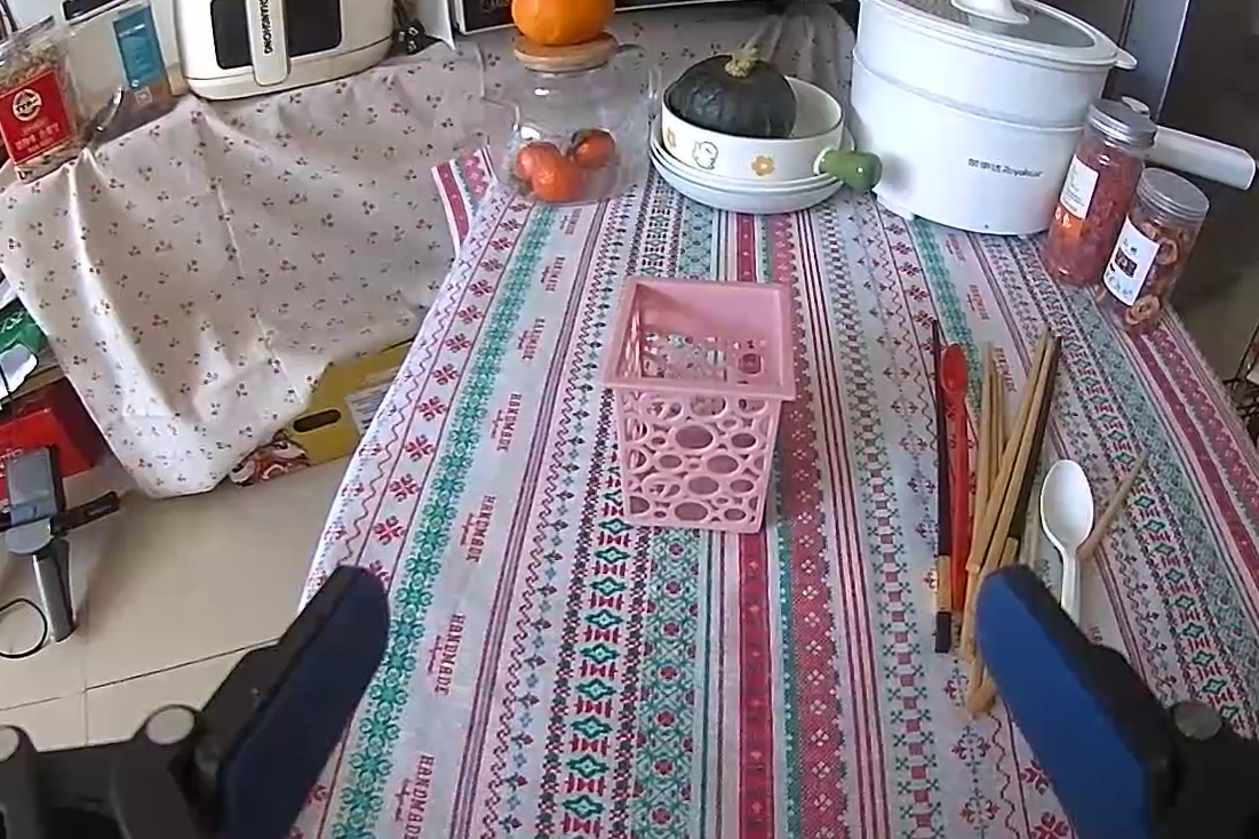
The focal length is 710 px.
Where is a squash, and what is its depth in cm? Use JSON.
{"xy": [739, 95], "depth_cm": 51.0}
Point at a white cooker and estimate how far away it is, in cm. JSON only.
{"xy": [973, 95], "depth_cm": 45.8}
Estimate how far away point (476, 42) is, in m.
0.616
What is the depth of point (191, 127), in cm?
52.1
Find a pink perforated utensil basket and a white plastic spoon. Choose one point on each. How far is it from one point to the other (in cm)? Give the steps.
Pink perforated utensil basket: pixel (700, 353), depth: about 34.9 cm
White plastic spoon: pixel (1068, 503), depth: about 34.3 cm
Offset in the image plane: about 22.1 cm
Depth offset = 34.9 - 34.3 = 0.6 cm
Total distance = sqrt(offset in the image plane^2 + depth offset^2) = sqrt(22.1^2 + 0.6^2) = 22.1 cm
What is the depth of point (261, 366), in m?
0.617
